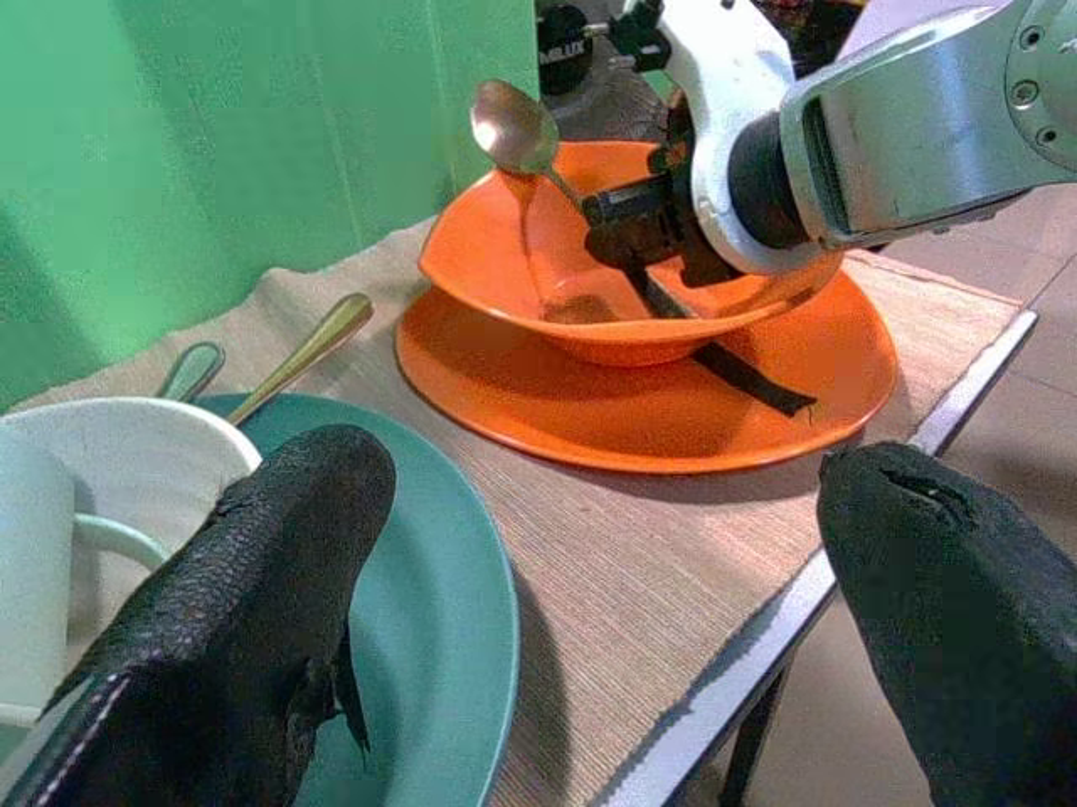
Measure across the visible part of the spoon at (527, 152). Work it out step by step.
True size: about 3.6 cm
Opposite edges: (516, 174), (548, 113)
Size in the image = sqrt((548 - 516)^2 + (174 - 113)^2) = 69 px
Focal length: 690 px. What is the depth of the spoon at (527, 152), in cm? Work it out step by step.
Depth = focal length * true size / size in the image = 690 * 3.6 / 69 = 36.0 cm
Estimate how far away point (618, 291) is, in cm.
34.0
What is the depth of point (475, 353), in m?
0.31
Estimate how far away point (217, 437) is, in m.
0.20
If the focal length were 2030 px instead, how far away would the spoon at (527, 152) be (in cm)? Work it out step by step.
Depth = focal length * true size / size in the image = 2030 * 3.6 / 69 = 105.9 cm
